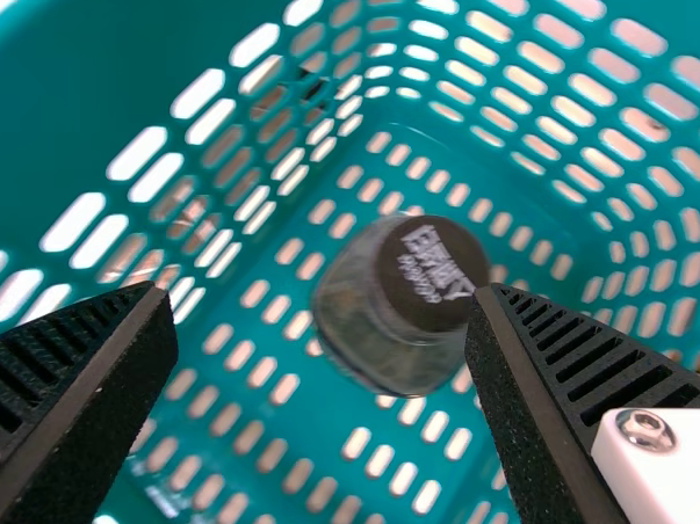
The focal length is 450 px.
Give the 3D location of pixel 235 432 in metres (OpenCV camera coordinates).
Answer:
(-0.070, 0.104, 0.277)

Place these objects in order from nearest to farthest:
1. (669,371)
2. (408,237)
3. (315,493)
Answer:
(669,371) → (408,237) → (315,493)

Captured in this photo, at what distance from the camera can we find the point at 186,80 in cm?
16.8

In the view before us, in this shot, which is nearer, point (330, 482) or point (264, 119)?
point (264, 119)

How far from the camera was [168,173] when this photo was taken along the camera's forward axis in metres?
0.19

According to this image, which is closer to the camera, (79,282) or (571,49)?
(79,282)

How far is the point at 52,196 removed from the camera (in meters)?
0.15

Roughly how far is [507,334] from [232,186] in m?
0.18

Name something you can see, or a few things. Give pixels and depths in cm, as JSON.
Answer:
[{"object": "bottle", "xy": [368, 320], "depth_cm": 15.6}]

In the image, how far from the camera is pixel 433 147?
342mm

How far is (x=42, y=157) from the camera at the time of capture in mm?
136

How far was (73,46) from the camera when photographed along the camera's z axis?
0.12m

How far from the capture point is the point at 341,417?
0.28 meters

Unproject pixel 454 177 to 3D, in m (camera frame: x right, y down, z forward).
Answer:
(0.078, -0.063, 0.337)

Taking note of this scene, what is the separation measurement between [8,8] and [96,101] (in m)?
0.03

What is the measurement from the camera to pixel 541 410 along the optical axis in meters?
0.08

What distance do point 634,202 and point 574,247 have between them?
0.06 metres

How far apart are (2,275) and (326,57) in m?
0.18
